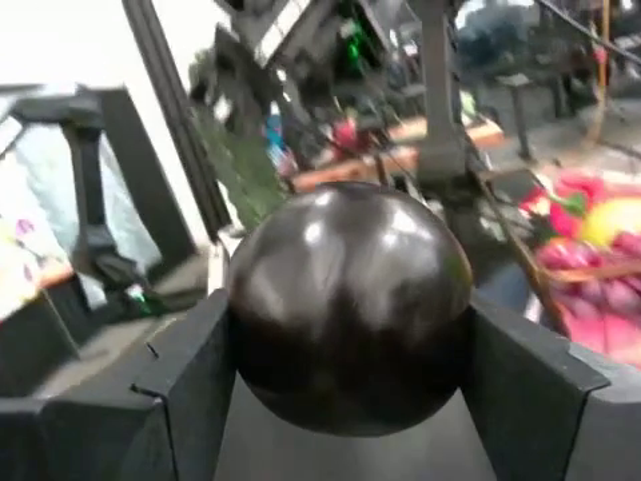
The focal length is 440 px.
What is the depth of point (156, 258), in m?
3.703
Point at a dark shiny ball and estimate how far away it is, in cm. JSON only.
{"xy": [351, 274], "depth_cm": 8.3}
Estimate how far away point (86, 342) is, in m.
2.764
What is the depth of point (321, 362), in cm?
8.5
